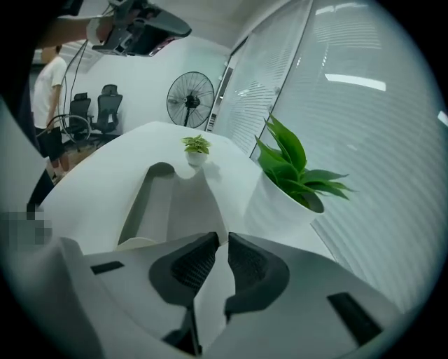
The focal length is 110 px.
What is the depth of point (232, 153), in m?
0.500
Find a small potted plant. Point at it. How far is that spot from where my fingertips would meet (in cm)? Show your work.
Where the fingertips would meet: pixel (217, 228), depth ≈ 10.7 cm
Small potted plant: pixel (197, 146), depth ≈ 24.6 cm
Forward = object depth − fingertip depth = 24.6 − 10.7 = 13.9 cm
Right of the fingertips ≈ -5.8 cm
Down from the fingertips ≈ -13.1 cm
Straight-line distance = √(forward² + right² + down²) = √(13.9² + (-5.8)² + (-13.1)²) = 20.0 cm
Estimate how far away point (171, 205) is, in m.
0.154
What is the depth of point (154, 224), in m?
0.120
